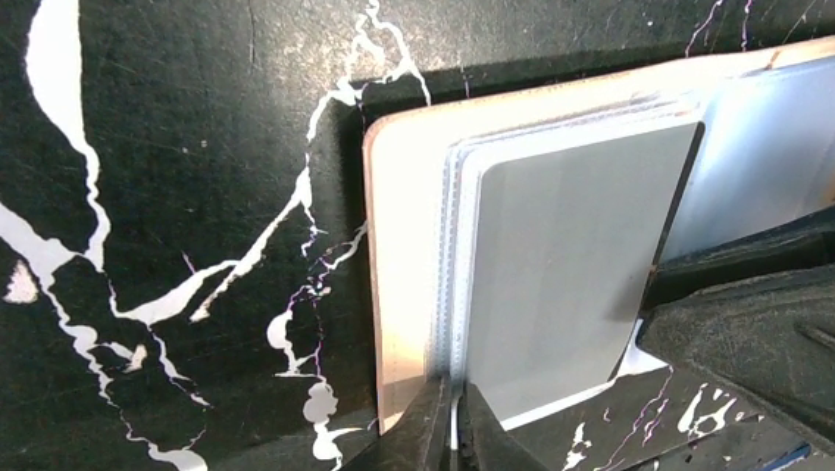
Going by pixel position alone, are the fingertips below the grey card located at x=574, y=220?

yes

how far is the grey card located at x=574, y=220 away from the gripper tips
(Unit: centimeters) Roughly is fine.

5 centimeters

